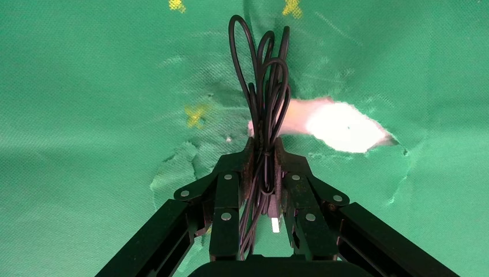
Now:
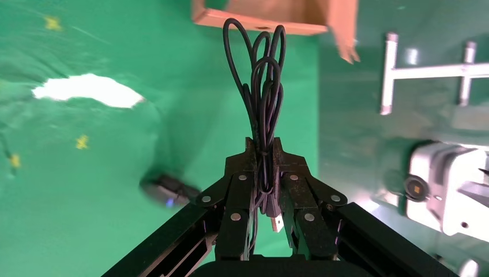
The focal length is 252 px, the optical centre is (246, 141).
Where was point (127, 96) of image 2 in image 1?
[365, 133]
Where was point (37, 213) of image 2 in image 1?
out of view
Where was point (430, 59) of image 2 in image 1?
out of view
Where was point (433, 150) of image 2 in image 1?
out of view
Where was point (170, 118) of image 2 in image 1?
[423, 174]
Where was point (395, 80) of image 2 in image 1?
out of view
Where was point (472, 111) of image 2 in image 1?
out of view
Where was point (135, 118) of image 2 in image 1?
[370, 170]
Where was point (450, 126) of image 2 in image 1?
out of view
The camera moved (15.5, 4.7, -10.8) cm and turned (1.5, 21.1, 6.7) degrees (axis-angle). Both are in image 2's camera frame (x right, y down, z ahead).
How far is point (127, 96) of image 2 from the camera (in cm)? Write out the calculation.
Match in image 1: (365, 133)
Lens distortion: small
With the camera's turn undone = (365, 133) rotated by (-1.5, -21.1, -6.7) degrees = (263, 133)
Shift in x = 263 - 127 = 136 px
Pixels from centre = 263 - 246 = 17 px
Depth = (focal length * move right - pixels from centre * move ahead) / shift = (252 * 15.5 - 17 * (-10.8)) / 136 = (3906 - (-183.6)) / 136 = 4089.6 / 136 = 30.1 cm
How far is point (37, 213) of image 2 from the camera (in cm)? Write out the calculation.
Match in image 1: out of view, so can't triangulate
Depth ≈ 27.8 cm
